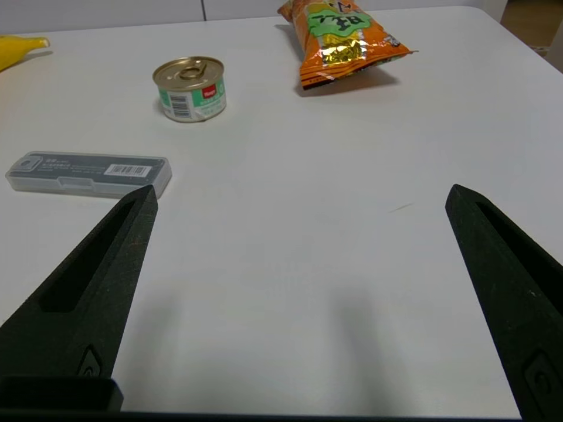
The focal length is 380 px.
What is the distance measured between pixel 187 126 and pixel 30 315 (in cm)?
30.1

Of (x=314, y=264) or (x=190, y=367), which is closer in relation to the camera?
(x=190, y=367)

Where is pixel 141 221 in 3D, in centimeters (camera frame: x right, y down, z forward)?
(-3.9, 0.3, 10.4)

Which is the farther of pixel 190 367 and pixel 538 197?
pixel 538 197

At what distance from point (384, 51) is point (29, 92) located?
1.265 ft

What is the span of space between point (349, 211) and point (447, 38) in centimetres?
33.9

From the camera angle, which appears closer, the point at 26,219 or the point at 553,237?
the point at 553,237

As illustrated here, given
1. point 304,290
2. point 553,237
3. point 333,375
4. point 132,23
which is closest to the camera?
point 333,375

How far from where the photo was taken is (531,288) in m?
0.079

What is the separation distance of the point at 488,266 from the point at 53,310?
98 millimetres

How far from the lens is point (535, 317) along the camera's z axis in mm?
75

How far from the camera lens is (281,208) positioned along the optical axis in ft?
0.877

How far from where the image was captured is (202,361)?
0.621 ft

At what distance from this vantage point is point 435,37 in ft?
1.571

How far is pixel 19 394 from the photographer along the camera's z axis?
0.055 meters

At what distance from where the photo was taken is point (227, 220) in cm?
26.1

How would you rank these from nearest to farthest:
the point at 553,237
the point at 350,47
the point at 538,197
the point at 553,237 → the point at 538,197 → the point at 350,47

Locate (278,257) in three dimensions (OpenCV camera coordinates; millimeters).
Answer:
(-2, 29, 236)

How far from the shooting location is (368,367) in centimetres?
18.5

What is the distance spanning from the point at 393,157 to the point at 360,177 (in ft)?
0.126

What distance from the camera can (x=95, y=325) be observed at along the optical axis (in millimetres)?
76

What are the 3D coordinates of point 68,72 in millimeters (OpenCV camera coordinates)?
(-260, -168, 452)

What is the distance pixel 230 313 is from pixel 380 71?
322 millimetres
